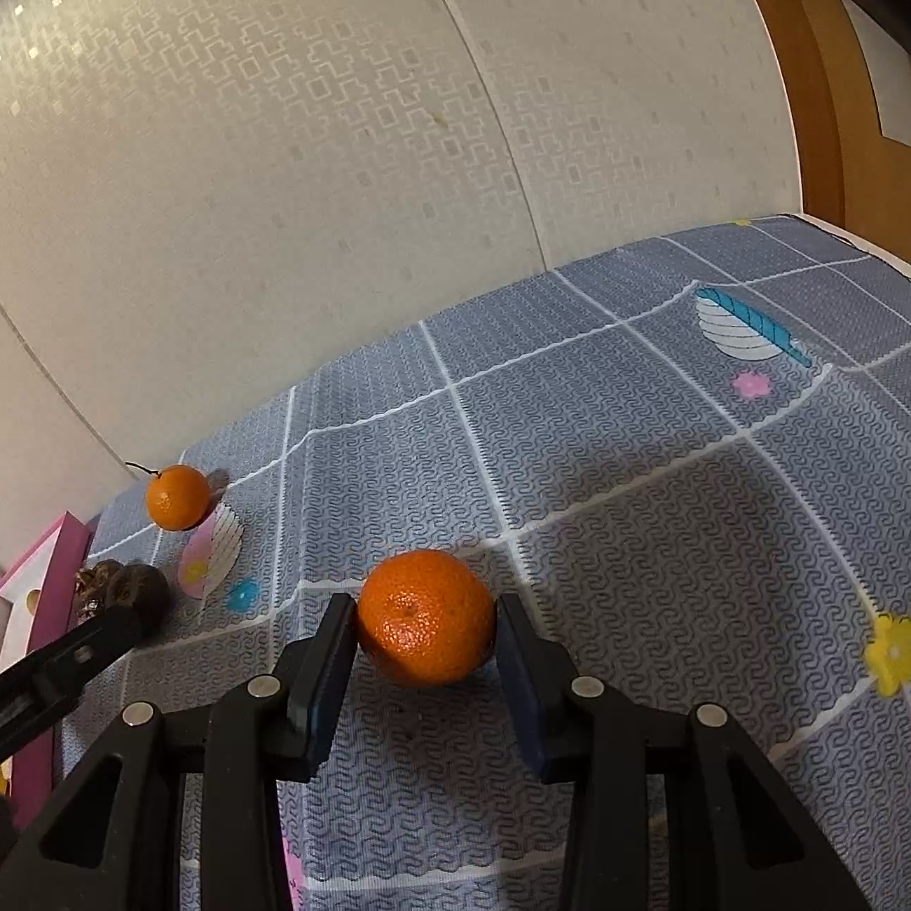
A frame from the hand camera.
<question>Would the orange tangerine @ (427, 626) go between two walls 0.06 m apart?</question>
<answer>Yes</answer>
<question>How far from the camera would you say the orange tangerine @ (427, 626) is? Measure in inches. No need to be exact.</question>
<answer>I'd estimate 4 in.</answer>
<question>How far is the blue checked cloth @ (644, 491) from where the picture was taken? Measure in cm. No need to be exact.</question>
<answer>Around 14 cm.</answer>
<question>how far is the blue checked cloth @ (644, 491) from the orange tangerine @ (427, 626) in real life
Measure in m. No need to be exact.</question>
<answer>0.09 m or so.</answer>
